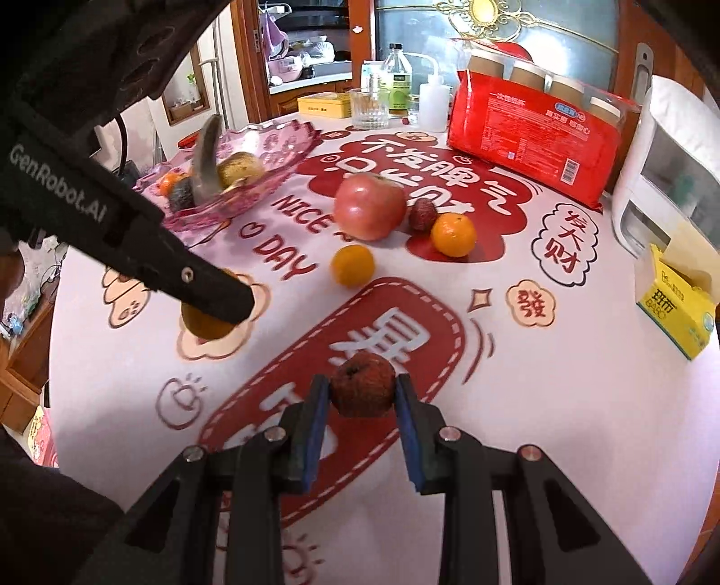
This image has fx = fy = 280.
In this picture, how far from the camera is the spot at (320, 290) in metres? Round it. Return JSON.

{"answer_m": 0.22}

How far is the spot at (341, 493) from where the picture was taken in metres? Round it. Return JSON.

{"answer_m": 0.13}

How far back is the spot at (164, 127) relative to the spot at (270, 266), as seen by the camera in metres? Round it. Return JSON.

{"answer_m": 0.81}

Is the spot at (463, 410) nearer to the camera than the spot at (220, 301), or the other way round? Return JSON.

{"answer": "spot at (220, 301)"}

